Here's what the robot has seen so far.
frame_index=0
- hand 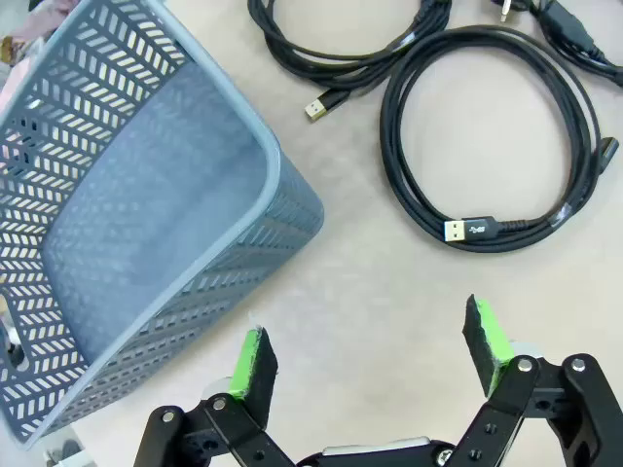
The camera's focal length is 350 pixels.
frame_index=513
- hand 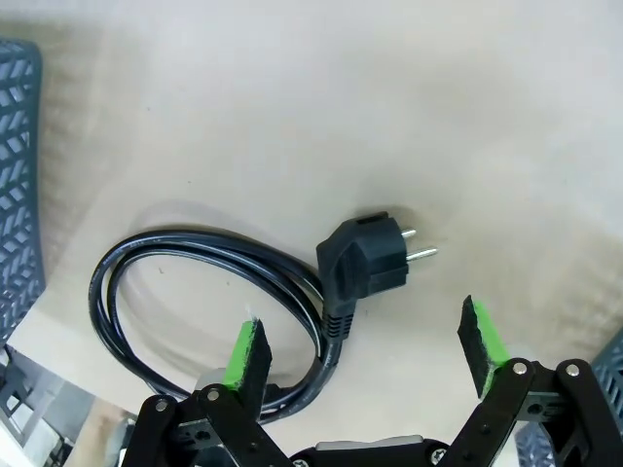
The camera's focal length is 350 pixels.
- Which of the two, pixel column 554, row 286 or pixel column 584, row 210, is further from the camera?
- The farther one is pixel column 554, row 286.
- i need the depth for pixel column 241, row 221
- Approximately 18.2 cm.
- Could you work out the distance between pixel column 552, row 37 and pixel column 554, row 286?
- About 14.6 cm, straight-line.
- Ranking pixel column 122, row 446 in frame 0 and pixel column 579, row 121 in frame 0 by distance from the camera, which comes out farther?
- I'd go with pixel column 122, row 446 in frame 0.
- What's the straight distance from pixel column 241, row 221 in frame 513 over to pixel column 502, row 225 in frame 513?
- approx 13.8 cm
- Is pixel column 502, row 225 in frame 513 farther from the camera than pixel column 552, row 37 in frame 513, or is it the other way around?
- Pixel column 502, row 225 in frame 513 is the more distant one.
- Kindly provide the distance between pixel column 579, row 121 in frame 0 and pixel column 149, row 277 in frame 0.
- Straight line: 36.0 cm.
